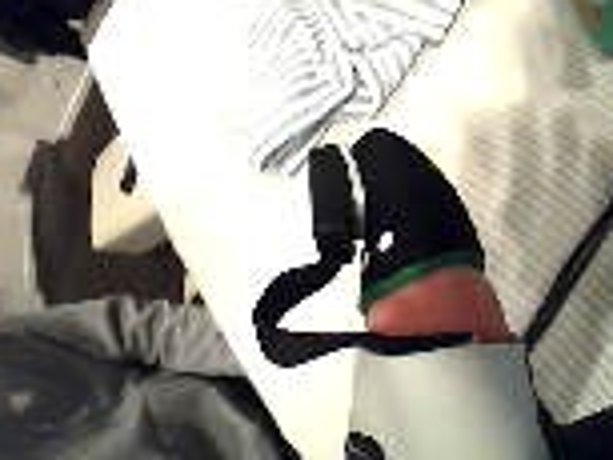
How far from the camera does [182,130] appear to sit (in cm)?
33.0

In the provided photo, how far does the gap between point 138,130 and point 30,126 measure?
308.4 centimetres

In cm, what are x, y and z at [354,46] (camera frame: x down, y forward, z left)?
(-12.5, 19.8, -4.1)

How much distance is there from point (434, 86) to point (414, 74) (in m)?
0.018

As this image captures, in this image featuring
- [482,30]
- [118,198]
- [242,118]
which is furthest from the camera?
[118,198]

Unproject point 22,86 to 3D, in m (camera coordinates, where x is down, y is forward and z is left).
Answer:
(-1.159, 1.820, 2.581)

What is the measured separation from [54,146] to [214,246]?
345.0 cm

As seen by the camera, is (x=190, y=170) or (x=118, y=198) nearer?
(x=190, y=170)

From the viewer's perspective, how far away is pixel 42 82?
1.934 metres

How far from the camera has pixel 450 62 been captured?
191 mm

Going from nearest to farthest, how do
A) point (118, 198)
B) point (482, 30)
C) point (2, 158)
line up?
1. point (482, 30)
2. point (118, 198)
3. point (2, 158)

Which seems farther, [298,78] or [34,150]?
[34,150]

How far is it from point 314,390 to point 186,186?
9.01 inches

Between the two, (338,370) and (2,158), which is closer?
(338,370)

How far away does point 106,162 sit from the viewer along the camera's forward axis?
1.085m

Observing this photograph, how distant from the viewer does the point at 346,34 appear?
0.200m

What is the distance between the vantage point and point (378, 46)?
0.200m

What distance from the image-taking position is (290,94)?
0.759 ft

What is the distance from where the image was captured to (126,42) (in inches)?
18.94

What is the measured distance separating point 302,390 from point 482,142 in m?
0.204

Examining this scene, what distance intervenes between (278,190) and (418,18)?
0.169 metres

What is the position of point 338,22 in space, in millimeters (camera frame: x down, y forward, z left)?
(-151, 202, -33)

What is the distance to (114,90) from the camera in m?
0.472
